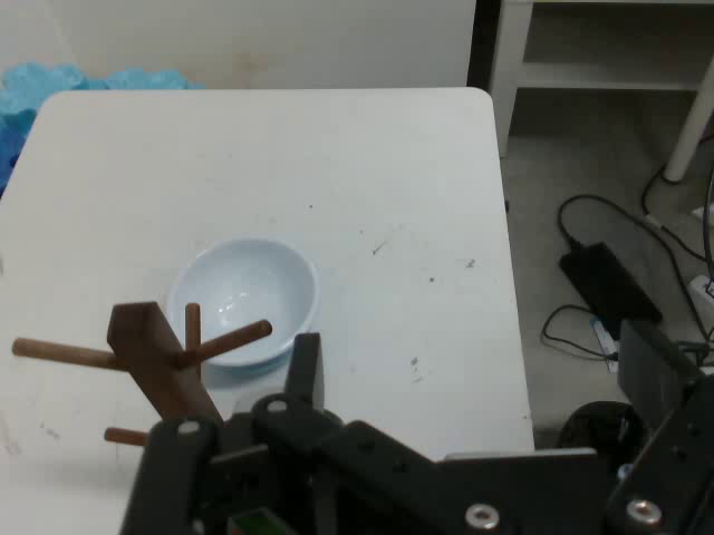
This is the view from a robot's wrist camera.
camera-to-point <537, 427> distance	122 cm
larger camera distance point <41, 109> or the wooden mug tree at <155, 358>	point <41, 109>
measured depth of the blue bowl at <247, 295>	70 cm
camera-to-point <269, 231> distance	77 cm
